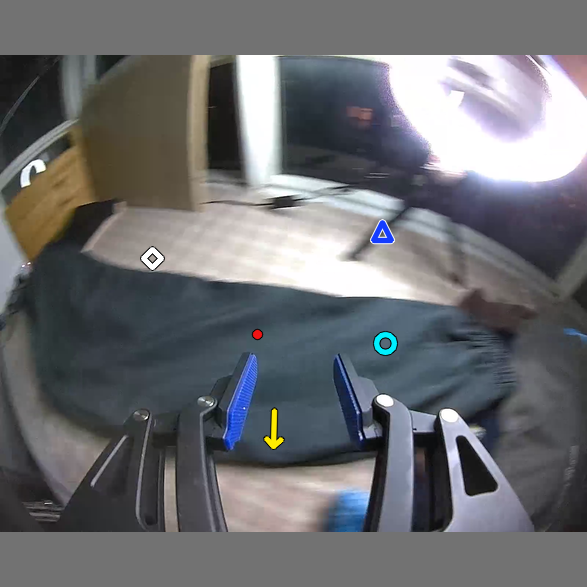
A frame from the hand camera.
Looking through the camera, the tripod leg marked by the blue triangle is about 11.9 inches away.
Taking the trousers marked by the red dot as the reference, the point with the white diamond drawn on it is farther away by 3.3 inches.
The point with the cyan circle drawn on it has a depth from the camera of 8.8 inches.
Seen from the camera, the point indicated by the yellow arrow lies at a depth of 6.6 inches.
